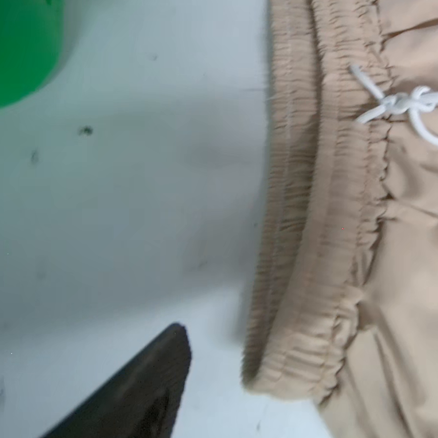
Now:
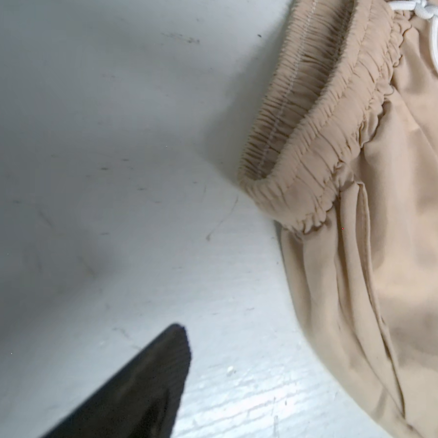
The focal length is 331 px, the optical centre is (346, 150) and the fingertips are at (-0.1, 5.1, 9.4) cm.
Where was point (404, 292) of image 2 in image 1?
out of view
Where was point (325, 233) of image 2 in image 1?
[336, 400]
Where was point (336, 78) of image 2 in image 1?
[309, 246]
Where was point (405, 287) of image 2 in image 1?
out of view
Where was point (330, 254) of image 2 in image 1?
[348, 421]
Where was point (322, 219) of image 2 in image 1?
[332, 385]
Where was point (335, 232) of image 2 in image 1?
[350, 393]
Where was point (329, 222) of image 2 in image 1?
[341, 385]
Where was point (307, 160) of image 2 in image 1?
[293, 340]
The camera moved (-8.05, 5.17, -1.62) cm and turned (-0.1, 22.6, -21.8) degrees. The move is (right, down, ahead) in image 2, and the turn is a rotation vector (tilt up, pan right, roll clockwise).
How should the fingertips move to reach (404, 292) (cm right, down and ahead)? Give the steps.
In image 1: out of view, so can't triangulate
Estimated depth ≈ 17.0 cm
Right of the camera ≈ 3.0 cm
Down from the camera ≈ 6.8 cm
Offset = (right, down, depth) − fingertips = (3.0, 6.8, 17.0) − (-0.1, 5.1, 9.4) = (3.1, 1.7, 7.6) cm
Would the fingertips close on that exact spot? no
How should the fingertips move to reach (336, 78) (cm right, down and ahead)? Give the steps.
In image 1: (309, 246)
Lens distortion: small
Without the rotation = (309, 246) rotated by (0.1, -22.6, 21.8) degrees = (125, 209)
Parallax in x = 125 − 336 = -211 px
Pixels from centre = 125 − 346 = -221 px
Depth = (focal length × move right − pixels from centre × move ahead) / parallax = (331 × (-8.05) − (-221) × (-1.62)) / (-211) = (-2664.55 − 358.02) / (-211) = -3022.57 / (-211) = 14.3 cm
Right of the camera ≈ -0.4 cm
Down from the camera ≈ -2.9 cm
Offset = (right, down, depth) − fingertips = (-0.4, -2.9, 14.3) − (-0.1, 5.1, 9.4) = (-0.3, -8.0, 4.9) cm
Would the fingertips close on that exact spot? no
